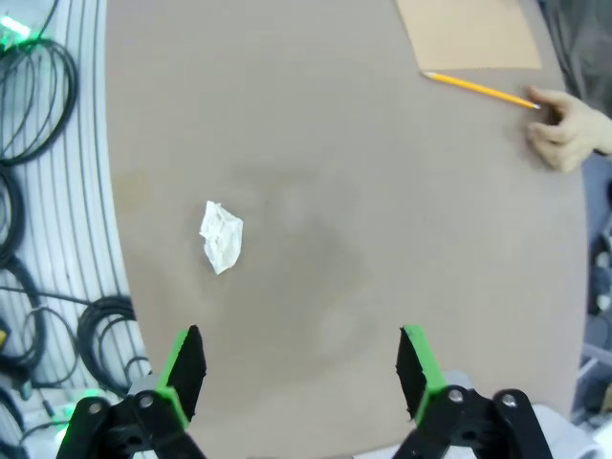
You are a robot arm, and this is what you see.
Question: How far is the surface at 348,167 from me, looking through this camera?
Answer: 34.1 cm

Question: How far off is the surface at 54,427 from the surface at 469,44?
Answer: 81.0 cm

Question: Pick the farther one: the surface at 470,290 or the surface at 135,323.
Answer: the surface at 135,323

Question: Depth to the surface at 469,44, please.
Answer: 34.4 cm

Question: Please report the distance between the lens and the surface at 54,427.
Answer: 38.9 cm

